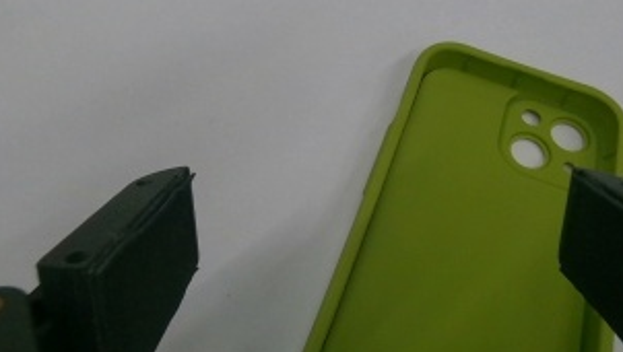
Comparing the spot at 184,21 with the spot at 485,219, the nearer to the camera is the spot at 485,219.
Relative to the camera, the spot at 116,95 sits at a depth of 16 centimetres.
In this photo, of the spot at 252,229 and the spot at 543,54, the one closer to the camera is the spot at 252,229.
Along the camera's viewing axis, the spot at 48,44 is 17 centimetres out.
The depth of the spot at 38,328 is 6 centimetres.
